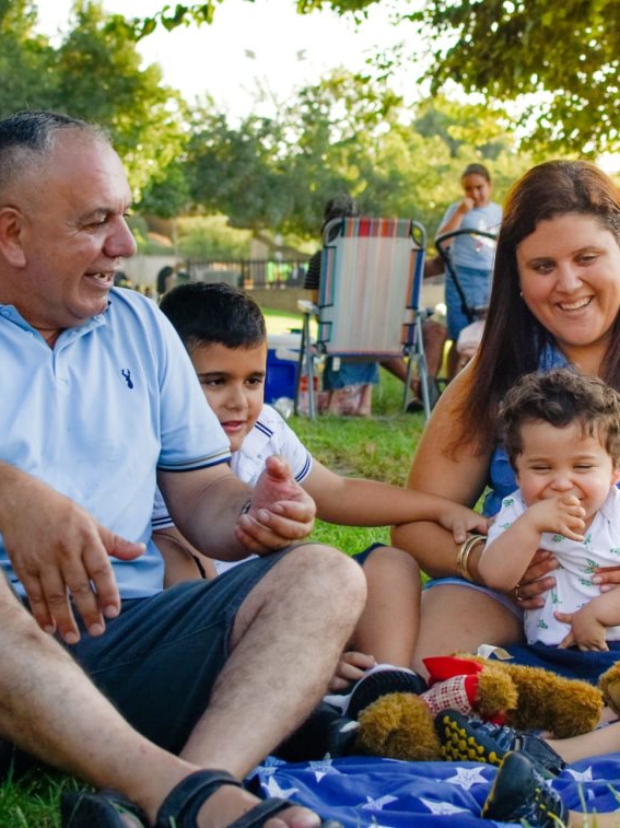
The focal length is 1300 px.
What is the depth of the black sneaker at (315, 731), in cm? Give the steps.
Edges: (340, 708), (288, 762)
Physical size parallel to the image plane: about 17.9 cm
Size in pixels = sqrt((340 - 288)^2 + (762 - 708)^2) = 75 px
Distance from the camera = focal length * physical size / size in pixels = 1300 * 17.9 / 75 = 310.3 cm
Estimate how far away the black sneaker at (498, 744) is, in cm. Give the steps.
Edges: (439, 741), (563, 759)
Physical size parallel to the image plane: about 28.2 cm
Size in pixels = sqrt((563 - 439)^2 + (759 - 741)^2) = 125 px
Distance from the camera = focal length * physical size / size in pixels = 1300 * 28.2 / 125 = 293.3 cm
